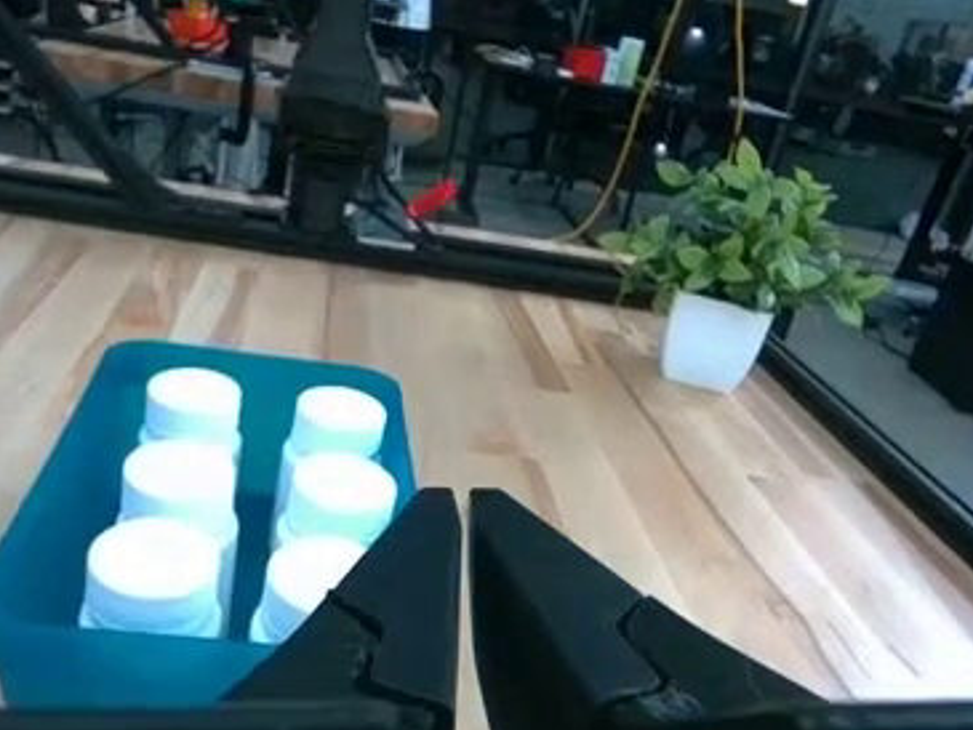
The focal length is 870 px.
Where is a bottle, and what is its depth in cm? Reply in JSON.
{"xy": [150, 592], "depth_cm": 21.8}
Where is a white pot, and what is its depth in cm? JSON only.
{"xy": [713, 339], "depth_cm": 59.0}
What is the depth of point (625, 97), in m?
3.645
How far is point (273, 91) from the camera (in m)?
1.563
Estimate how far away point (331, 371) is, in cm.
38.1
